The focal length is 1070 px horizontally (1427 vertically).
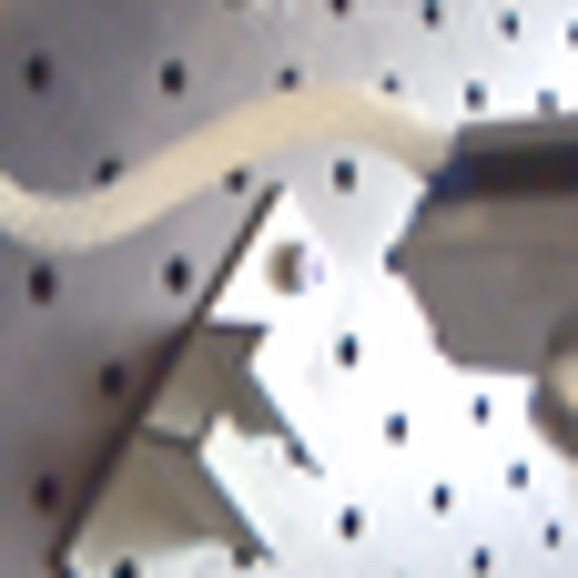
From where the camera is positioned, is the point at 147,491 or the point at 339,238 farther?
the point at 339,238

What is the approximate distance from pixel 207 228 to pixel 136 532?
57 mm

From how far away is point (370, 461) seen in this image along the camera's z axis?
0.947 ft

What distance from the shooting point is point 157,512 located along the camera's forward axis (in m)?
0.243

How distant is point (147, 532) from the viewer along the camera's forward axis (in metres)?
0.241

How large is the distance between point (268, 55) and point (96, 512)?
0.314 feet

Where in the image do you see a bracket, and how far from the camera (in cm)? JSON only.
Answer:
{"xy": [197, 461], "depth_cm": 22.5}

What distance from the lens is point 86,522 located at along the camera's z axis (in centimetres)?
23.2

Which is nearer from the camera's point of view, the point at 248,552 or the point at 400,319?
the point at 248,552

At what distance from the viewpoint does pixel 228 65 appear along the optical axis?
25.9 centimetres

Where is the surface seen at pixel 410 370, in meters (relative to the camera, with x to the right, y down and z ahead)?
(0.034, 0.017, 0.297)

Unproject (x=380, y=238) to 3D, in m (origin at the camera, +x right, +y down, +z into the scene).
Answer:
(0.025, -0.010, 0.290)

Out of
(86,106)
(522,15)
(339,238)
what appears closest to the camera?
(86,106)

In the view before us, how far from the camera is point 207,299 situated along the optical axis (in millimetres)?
256

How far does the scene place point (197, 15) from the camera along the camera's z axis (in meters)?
0.253

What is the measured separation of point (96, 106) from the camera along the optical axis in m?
0.236

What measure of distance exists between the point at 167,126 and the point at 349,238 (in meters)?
0.059

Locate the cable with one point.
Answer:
(126,187)

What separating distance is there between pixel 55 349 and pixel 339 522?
3.61 inches
